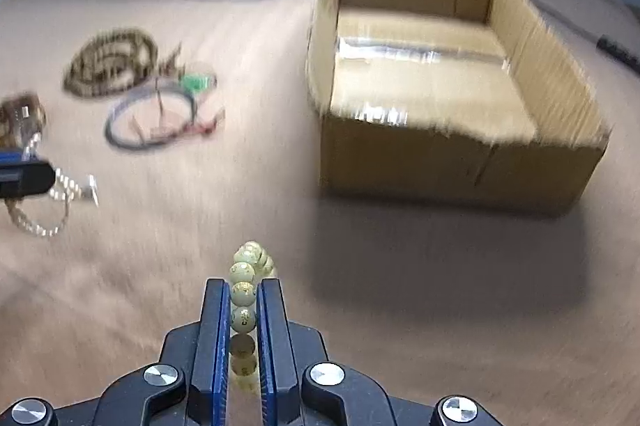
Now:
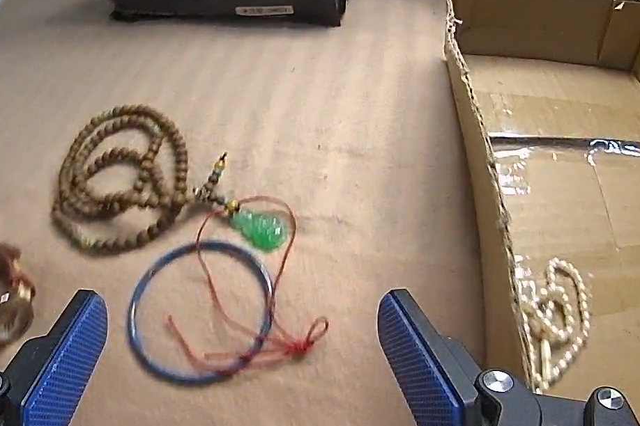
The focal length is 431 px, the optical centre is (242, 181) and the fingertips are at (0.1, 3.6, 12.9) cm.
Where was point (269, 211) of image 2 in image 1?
[202, 75]
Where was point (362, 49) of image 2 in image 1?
[283, 5]
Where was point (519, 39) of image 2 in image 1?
out of view
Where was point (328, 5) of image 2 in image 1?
out of view
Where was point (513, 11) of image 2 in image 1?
out of view
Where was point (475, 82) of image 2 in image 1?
[349, 20]
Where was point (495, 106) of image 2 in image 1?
[359, 31]
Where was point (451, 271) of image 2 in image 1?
[308, 100]
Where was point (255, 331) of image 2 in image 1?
[183, 124]
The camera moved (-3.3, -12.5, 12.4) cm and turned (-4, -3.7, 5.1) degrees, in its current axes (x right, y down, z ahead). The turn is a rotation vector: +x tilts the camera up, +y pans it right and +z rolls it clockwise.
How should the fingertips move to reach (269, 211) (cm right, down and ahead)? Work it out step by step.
Match in image 1: (202, 75)
Lens distortion: small
With the camera's turn undone = (202, 75) rotated by (4, 3.7, -5.1) degrees = (219, 46)
Parallax in y = 46 - 211 = -165 px
Pixels from centre = 46 - 181 = -135 px
Depth = (focal length * move down - pixels from centre * move ahead) / parallax = (431 * (-12.5) - (-135) * 12.4) / (-165) = (-5387.5 - (-1674)) / (-165) = -3713.5 / (-165) = 22.5 cm
Right of the camera = (x - centre x) * depth / focal length = (269 - 242) * 22.5 / 431 = 1.4 cm
Down from the camera = (y - centre y) * depth / focal length = (211 - 181) * 22.5 / 431 = 1.6 cm
Offset = (right, down, depth) - fingertips = (1.4, 1.6, 22.5) - (0.1, 3.6, 12.9) = (1.3, -2.0, 9.6) cm
Between the fingers? no
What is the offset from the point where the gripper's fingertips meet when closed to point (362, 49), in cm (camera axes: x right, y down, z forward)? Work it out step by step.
Match in image 1: (283, 5)
Lens distortion: too large to triangulate
Depth by eye ≈ 28.2 cm
Right of the camera ≈ 8.4 cm
Down from the camera ≈ -9.2 cm
Offset = (right, down, depth) - fingertips = (8.4, -9.2, 28.2) - (0.1, 3.6, 12.9) = (8.3, -12.8, 15.3) cm
Between the fingers? no
